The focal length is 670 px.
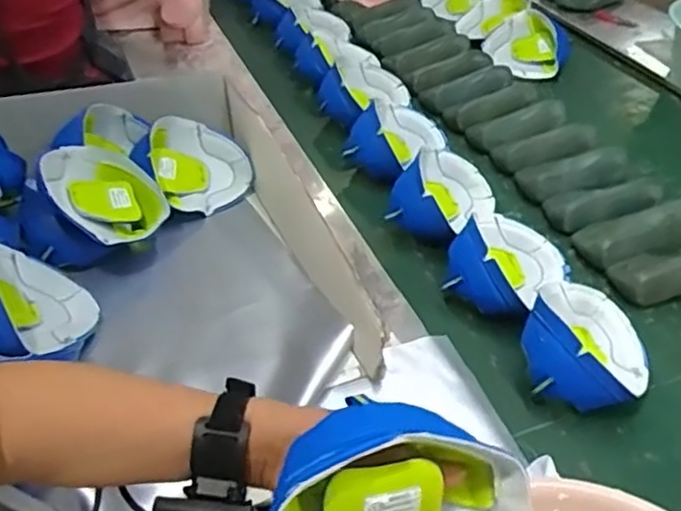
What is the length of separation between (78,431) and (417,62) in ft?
3.651

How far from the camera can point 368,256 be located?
93.1 centimetres

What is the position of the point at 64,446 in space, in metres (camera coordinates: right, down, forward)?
(-0.176, 0.122, 0.427)

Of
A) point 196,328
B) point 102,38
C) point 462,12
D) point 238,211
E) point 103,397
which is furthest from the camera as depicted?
point 462,12

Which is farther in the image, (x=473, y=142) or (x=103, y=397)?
(x=473, y=142)

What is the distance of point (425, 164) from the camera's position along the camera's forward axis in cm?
101.2

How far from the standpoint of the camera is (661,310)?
89.8cm

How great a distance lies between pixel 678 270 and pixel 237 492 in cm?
69.7

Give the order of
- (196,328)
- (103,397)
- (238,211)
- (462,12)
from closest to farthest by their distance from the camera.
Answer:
1. (103,397)
2. (196,328)
3. (238,211)
4. (462,12)

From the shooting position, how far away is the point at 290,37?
1431 mm

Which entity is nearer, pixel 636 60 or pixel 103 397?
pixel 103 397

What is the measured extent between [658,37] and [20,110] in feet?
4.401

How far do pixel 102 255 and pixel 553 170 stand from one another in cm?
69.0

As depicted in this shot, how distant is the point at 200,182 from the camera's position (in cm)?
98.5

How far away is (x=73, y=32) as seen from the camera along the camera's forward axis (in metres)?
1.056

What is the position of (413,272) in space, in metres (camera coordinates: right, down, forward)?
(0.101, 0.023, 0.927)

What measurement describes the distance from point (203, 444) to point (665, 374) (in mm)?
613

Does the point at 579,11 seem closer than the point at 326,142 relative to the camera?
No

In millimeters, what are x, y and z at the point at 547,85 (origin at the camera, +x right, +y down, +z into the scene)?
(425, -351, 1375)

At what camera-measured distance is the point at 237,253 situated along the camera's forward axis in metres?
0.911

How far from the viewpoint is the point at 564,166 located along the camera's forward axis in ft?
3.477

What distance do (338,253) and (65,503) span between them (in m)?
0.417

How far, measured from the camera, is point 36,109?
984 millimetres
